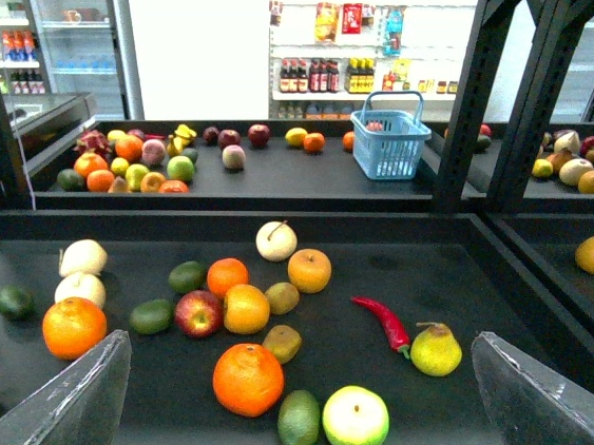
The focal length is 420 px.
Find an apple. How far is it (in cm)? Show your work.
Pixel: (198, 312)
Edges: (175, 314), (222, 314)
Size in the image = 222 - 175 = 47 px
Actual size ≈ 8.0 cm
Depth = focal length × actual size / size in the image = 420 × 8.0 / 47 = 71.5 cm
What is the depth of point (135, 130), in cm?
171.4
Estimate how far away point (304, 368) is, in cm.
67.1
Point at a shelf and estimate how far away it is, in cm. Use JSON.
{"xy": [517, 259], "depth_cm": 83.2}
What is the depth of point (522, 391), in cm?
8.2
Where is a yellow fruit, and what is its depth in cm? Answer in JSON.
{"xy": [245, 307], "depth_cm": 71.6}
